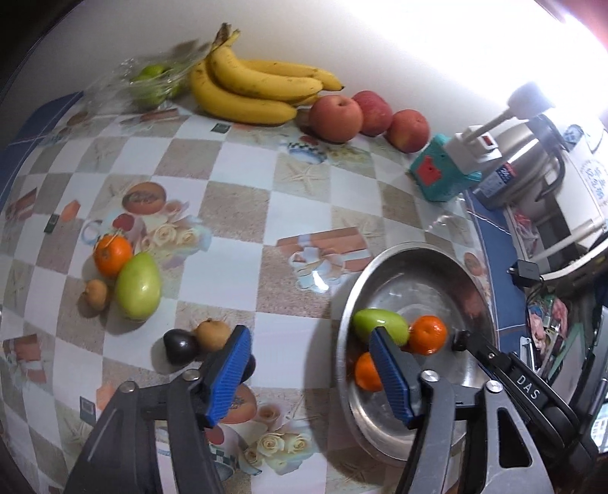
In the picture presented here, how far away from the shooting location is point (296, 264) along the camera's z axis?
8.45 inches

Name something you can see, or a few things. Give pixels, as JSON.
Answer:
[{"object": "plain white wall", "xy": [418, 49]}]

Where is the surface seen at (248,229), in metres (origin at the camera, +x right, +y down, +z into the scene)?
(-0.056, -0.036, 0.212)

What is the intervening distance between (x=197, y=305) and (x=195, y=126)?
22.8 cm

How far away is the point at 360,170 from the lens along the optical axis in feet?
0.944

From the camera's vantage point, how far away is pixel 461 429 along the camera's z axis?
0.569 feet

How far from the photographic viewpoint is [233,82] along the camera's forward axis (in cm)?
21.6

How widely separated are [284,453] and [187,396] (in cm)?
14.6

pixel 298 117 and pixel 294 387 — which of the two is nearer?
pixel 294 387

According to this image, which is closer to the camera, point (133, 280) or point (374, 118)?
point (133, 280)

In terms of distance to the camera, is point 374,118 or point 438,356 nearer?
point 438,356

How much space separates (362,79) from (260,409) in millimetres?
484

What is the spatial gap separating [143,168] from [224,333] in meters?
0.204

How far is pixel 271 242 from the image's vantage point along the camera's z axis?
21.4 cm

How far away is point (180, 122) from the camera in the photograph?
0.759 feet

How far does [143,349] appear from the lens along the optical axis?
0.147m

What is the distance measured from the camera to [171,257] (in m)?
0.180

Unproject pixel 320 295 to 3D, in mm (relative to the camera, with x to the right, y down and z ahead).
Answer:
(11, 26, 211)
